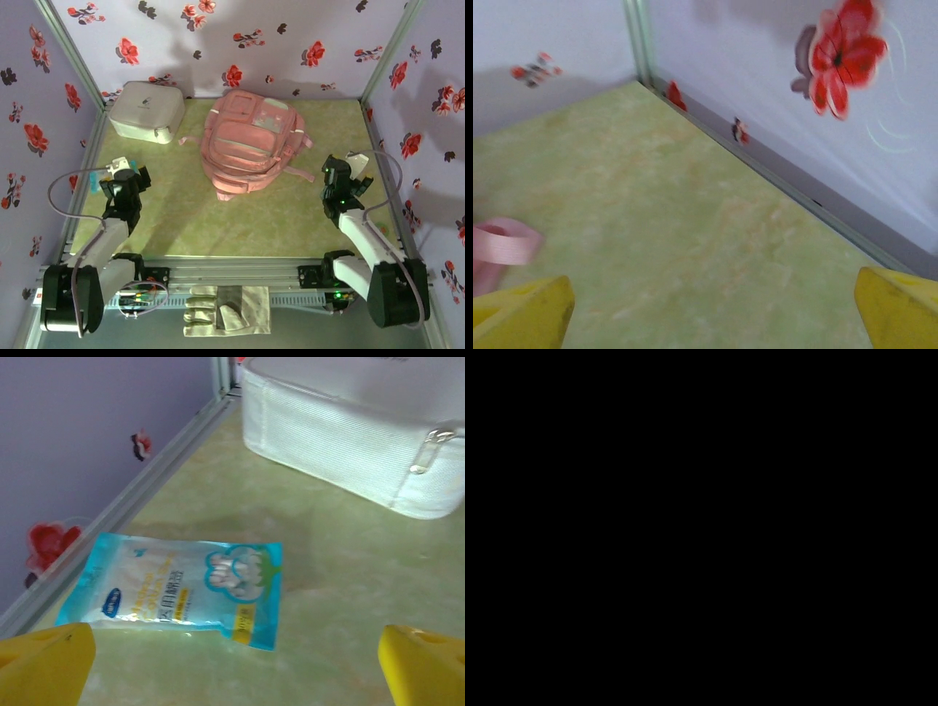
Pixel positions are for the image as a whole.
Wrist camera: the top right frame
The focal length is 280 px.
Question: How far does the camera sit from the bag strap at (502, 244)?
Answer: 25.1cm

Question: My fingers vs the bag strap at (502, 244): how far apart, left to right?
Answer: left by 18.6cm

